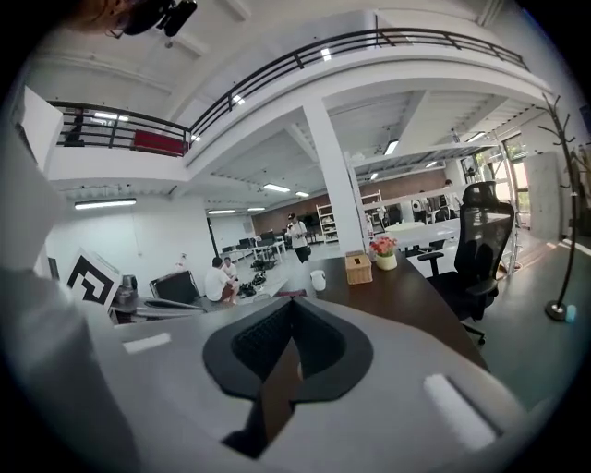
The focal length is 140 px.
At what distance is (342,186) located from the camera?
3.644 ft

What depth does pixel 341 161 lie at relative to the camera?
3.516 ft

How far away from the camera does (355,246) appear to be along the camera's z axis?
1.153 metres

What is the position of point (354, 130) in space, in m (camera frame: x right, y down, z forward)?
(1.032, -1.825, 2.014)

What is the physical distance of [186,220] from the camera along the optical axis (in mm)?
2947

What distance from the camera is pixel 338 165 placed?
3.575 feet

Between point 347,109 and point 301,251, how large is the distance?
2.682 m

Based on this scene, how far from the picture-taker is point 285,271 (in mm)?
3884

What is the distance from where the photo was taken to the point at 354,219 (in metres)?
1.120

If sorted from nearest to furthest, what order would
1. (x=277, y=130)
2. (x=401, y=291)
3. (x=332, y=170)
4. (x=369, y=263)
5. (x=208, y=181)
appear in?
(x=401, y=291)
(x=369, y=263)
(x=332, y=170)
(x=277, y=130)
(x=208, y=181)

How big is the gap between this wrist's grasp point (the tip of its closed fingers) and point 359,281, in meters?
0.646

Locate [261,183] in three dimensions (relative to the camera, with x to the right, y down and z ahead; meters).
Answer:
(-0.987, -1.489, 3.877)

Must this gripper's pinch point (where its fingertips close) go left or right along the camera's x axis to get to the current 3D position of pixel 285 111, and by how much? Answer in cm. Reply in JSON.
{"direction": "left", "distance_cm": 9.3}

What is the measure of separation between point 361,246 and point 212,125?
114.81 inches

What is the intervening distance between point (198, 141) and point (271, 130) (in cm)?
121.7

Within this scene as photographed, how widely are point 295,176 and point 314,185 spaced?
0.967m

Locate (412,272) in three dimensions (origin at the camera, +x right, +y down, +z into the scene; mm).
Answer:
(585, 190, 565)

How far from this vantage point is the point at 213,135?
1467 millimetres

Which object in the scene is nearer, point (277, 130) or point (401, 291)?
point (401, 291)

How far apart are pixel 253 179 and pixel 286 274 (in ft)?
8.712

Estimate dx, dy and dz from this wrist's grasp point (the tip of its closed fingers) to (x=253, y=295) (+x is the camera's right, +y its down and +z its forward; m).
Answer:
(-0.908, 1.275, 2.715)

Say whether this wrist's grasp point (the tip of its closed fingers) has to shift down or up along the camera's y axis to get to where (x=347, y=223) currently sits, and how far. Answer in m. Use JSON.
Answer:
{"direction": "up", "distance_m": 0.149}

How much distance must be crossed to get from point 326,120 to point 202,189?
332.7 centimetres

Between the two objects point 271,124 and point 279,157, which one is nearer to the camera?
point 271,124

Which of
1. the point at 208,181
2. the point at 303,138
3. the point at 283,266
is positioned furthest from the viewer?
the point at 283,266

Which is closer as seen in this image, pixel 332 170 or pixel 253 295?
pixel 332 170

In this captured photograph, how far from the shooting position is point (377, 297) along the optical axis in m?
0.493
